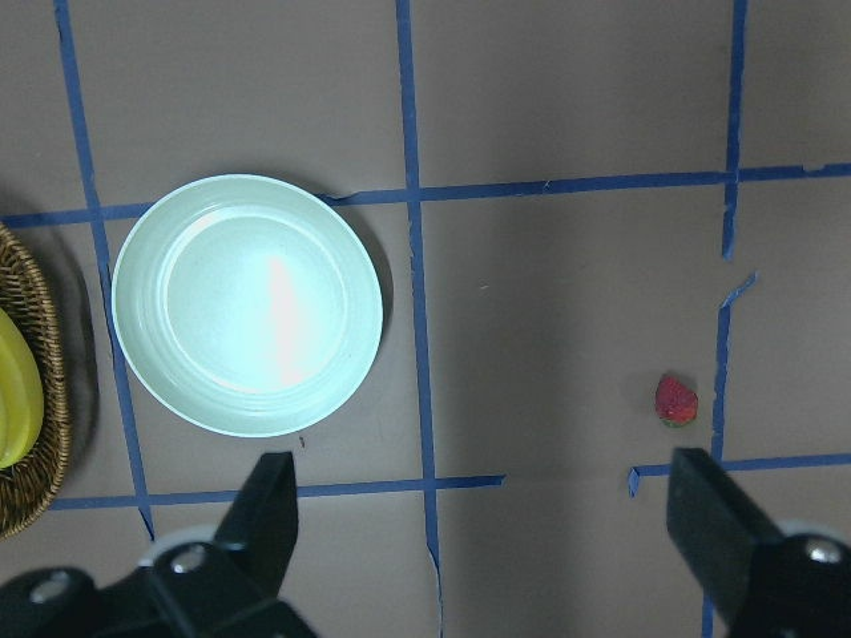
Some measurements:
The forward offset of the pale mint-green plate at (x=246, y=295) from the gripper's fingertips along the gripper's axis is 0.316 meters.
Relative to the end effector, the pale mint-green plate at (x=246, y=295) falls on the left.
